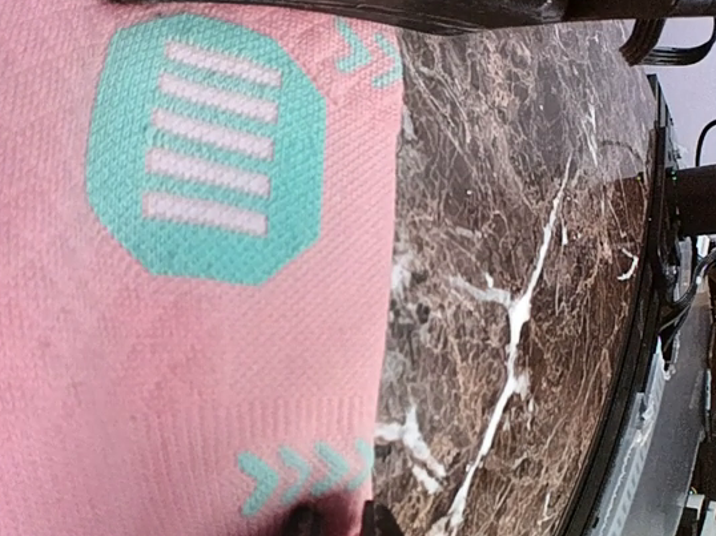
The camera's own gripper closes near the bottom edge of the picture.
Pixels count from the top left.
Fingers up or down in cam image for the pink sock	up
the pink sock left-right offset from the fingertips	left 33 mm
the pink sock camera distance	74 mm
